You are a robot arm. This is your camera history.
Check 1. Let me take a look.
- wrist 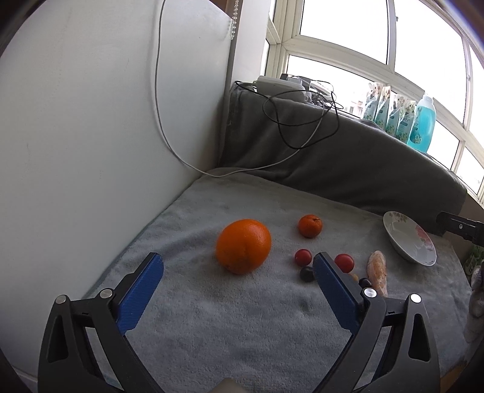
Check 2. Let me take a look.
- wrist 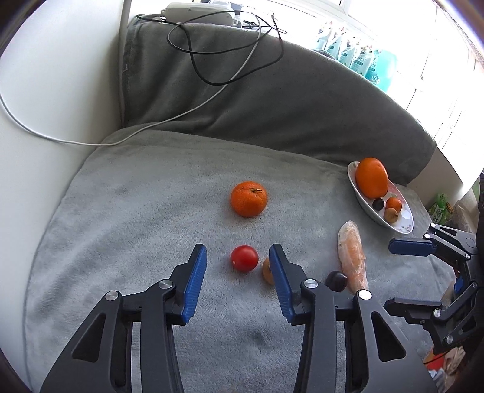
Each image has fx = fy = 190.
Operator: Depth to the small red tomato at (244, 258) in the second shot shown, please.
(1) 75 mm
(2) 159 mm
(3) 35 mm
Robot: 2
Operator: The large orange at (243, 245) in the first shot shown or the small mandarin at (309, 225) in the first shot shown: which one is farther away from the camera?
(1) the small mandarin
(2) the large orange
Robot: 1
